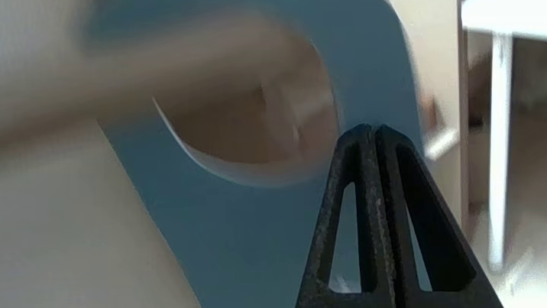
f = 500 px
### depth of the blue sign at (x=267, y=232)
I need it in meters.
0.17 meters

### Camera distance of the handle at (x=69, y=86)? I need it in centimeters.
15 centimeters

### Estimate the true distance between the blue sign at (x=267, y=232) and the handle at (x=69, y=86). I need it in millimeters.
75 millimeters

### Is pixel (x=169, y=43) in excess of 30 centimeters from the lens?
No

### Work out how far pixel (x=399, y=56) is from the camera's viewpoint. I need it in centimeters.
14 centimeters

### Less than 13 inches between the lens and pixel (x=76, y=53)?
Yes

